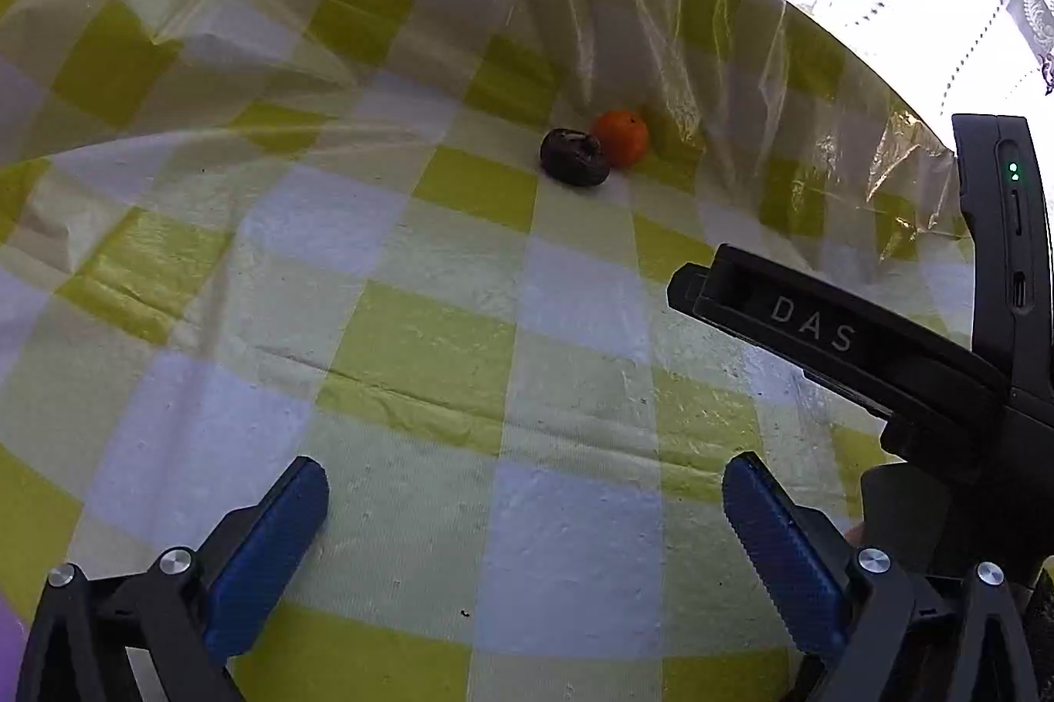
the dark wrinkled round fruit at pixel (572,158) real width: 4.1 cm
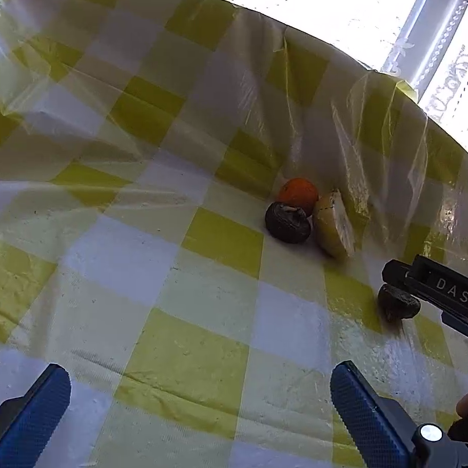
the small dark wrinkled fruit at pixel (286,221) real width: 4.1 cm
